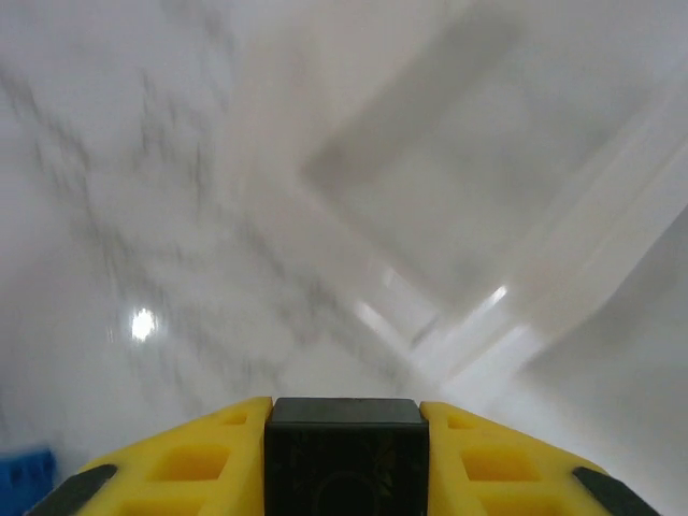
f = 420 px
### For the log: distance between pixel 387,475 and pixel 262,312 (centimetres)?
12.3 centimetres

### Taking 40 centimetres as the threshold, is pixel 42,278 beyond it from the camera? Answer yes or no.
no

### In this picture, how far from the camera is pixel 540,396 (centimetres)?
17.4 centimetres

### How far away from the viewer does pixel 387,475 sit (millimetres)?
75 millimetres

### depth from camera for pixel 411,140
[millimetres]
205 millimetres

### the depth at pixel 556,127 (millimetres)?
204 millimetres

